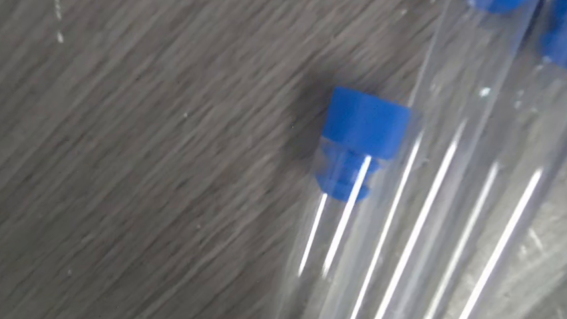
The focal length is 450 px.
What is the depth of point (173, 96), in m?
0.100
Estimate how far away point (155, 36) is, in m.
0.097
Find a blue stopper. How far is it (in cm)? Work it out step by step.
Location: (366, 126)
Edges: (322, 136), (390, 157)
Size in the image = √((390 − 322)² + (157 − 136)²) = 71 px
Actual size ≈ 1.4 cm
Depth = focal length × actual size ÷ size in the image = 450 × 1.4 ÷ 71 = 8.9 cm
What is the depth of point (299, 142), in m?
0.100
